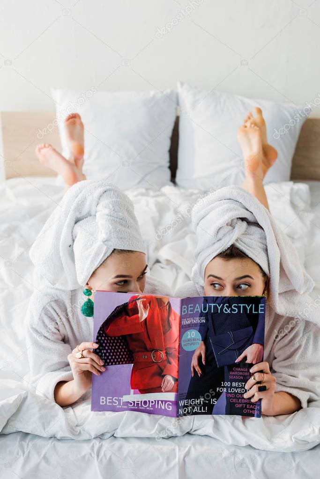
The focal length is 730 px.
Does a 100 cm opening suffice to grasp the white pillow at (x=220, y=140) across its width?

Yes

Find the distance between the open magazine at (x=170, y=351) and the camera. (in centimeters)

182.0 cm

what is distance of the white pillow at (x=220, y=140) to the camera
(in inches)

127.6 in

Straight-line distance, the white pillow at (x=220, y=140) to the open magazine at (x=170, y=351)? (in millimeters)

1609 mm

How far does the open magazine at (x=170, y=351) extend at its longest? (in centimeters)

41.7 cm

